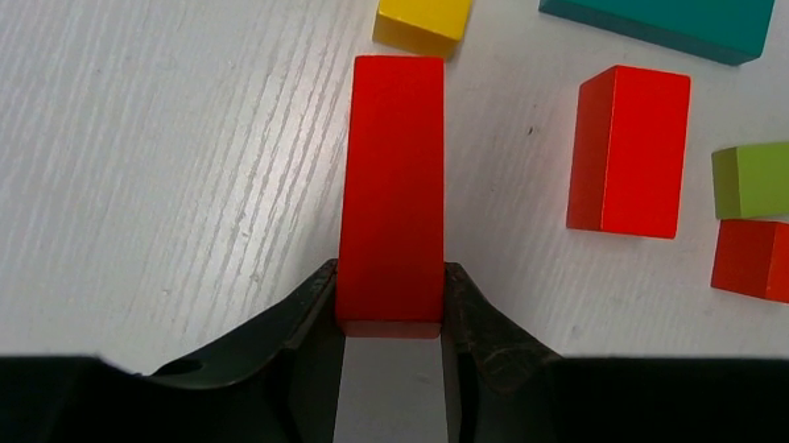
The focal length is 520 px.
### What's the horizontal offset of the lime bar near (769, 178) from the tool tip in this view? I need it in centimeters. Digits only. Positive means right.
+12.4

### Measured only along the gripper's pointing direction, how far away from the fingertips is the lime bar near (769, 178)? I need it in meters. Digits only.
0.037

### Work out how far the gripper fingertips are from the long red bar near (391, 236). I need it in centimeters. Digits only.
2.3

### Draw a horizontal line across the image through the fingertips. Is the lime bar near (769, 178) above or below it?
above

